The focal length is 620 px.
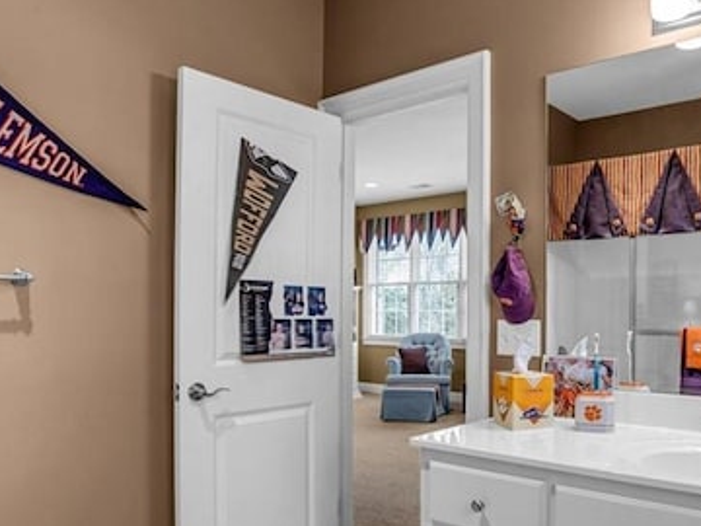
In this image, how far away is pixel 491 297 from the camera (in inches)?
87.1

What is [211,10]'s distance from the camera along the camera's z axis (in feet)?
8.35

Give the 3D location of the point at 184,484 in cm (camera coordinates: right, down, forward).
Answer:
(-56, 76, 220)

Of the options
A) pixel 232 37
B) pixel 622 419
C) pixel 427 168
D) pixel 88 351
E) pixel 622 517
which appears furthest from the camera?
pixel 427 168

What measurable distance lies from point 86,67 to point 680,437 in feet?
7.13

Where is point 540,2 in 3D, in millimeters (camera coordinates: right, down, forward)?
(668, -900, 2162)

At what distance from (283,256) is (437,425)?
4554mm

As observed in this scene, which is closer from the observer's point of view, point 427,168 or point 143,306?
point 143,306

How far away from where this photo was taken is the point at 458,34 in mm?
2412

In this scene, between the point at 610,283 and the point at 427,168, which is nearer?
the point at 610,283

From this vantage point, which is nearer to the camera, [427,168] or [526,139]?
[526,139]

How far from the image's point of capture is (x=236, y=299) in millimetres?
2356

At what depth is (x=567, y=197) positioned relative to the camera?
2.05 m

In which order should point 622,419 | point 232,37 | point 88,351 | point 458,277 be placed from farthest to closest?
1. point 458,277
2. point 232,37
3. point 88,351
4. point 622,419

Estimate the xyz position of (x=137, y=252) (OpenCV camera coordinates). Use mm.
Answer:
(-715, -28, 2302)

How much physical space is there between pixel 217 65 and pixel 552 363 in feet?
5.52

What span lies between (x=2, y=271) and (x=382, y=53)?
1609 millimetres

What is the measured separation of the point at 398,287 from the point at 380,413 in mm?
2158

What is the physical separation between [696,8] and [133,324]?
2058mm

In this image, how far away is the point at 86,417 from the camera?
84.3 inches

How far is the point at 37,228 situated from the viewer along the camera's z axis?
2087 mm

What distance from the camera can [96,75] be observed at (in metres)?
2.24

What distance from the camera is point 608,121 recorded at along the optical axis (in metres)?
1.97
